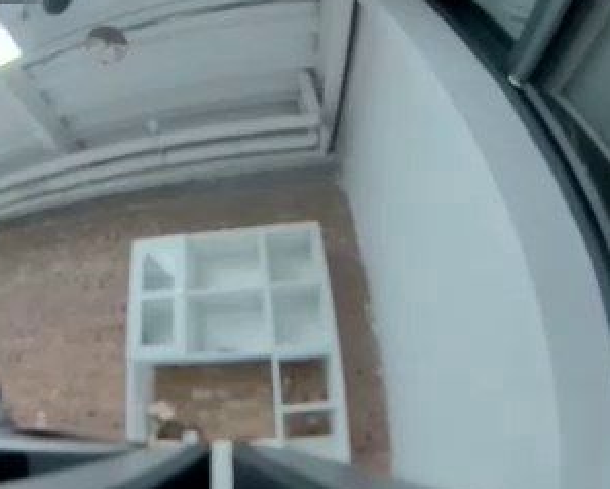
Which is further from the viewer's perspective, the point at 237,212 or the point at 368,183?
the point at 237,212

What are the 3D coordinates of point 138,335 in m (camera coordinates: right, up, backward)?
(-0.785, -0.432, -1.278)

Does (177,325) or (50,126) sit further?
(50,126)

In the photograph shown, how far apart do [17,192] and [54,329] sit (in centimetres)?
108.3

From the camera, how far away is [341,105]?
2.042 meters

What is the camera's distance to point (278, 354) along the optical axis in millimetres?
1332

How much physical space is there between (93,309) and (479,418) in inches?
79.89

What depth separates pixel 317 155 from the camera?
2097mm

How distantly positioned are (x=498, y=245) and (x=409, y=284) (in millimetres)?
582

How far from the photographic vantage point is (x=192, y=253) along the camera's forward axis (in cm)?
159.3

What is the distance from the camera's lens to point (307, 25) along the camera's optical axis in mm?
1684

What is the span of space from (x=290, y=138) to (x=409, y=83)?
896 mm

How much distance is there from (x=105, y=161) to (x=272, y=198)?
1.128 meters

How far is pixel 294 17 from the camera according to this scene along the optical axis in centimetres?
162.3

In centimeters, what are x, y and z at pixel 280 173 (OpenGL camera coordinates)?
(-16.1, 49.6, -217.6)

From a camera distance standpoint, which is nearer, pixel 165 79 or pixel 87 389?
pixel 87 389

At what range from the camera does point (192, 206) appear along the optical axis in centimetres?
199.0

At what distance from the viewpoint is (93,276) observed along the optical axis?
1698mm

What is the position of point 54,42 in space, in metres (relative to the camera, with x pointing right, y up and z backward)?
(-1.295, 1.228, -1.240)

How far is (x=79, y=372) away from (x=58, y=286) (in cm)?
64.4

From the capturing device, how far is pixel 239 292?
4.884 feet
